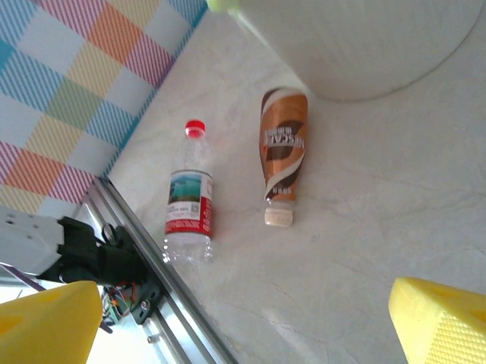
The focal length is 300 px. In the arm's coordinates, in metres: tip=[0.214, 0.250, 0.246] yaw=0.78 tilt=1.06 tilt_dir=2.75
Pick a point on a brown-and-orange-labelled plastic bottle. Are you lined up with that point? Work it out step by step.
Brown-and-orange-labelled plastic bottle: at (284, 104)
Going straight down, the gripper lands at: (395, 318)
Gap right in the picture ≈ -0.057 m
Gap up in the picture ≈ 0.231 m
Picture right, in the arm's axes = (cos(yaw), sin(yaw)) = (cos(0.78), sin(0.78)) = (0.711, 0.703)
Picture up, in the arm's axes = (-sin(yaw), cos(yaw)) = (-0.703, 0.711)
Move = gap right × picture right + gap up × picture up = -0.057 × (0.711, 0.703) + 0.231 × (-0.703, 0.711) = (-0.203, 0.124) m
New position = tip + move = (0.214, 0.250) + (-0.203, 0.124) = (0.011, 0.374) m
Length of the move = √((-0.203)² + 0.124²) = 0.238 m
Lined up (within 0.02 m)? 0.238 ≥ 0.02, so no
